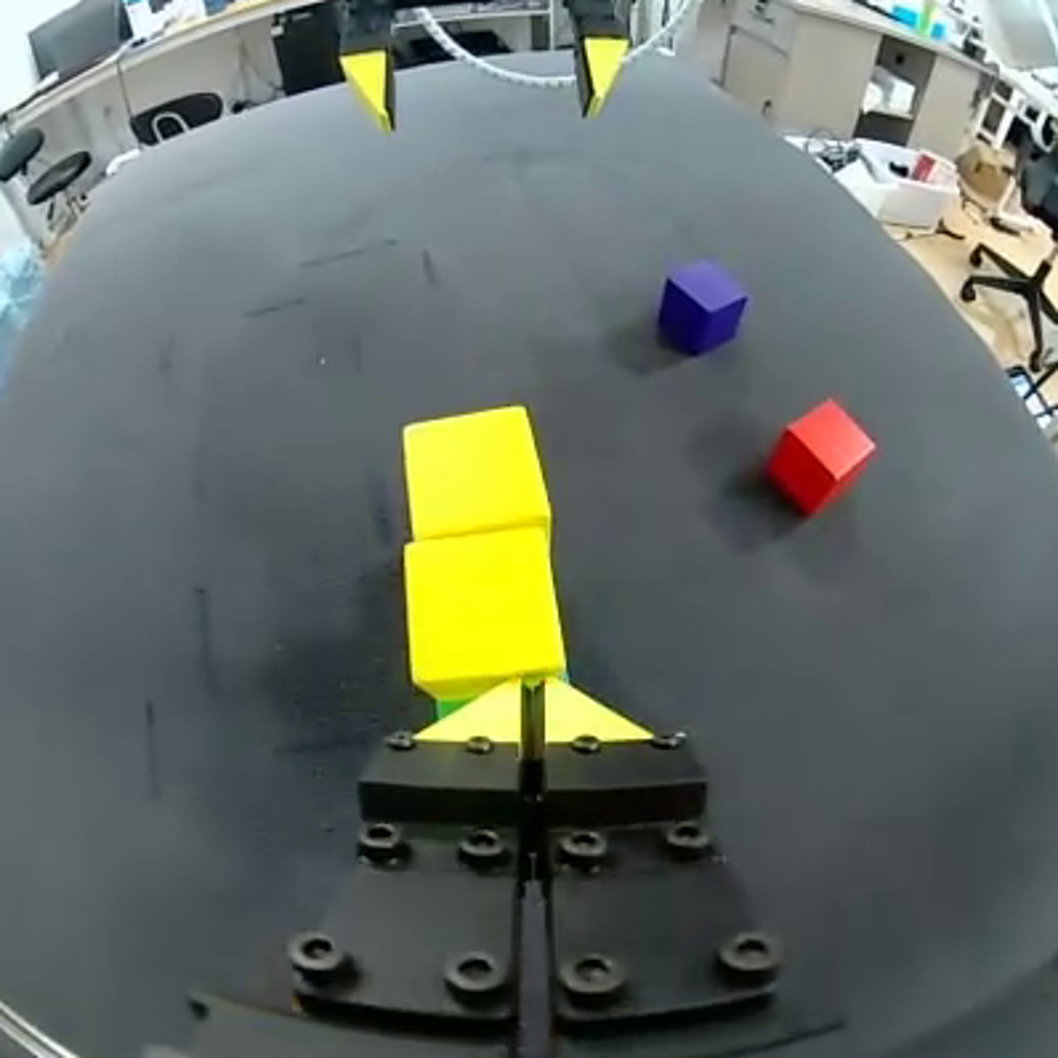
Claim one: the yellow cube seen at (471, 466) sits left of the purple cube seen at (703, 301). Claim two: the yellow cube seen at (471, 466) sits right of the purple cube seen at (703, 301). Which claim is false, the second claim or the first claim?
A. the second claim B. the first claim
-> A
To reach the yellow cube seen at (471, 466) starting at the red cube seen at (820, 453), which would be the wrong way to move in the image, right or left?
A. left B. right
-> B
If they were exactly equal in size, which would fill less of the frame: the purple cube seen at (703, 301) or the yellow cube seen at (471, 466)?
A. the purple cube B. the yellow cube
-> A
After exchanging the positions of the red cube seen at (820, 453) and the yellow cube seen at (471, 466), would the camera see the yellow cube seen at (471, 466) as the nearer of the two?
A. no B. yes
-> A
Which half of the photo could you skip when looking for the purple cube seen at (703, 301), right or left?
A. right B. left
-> B
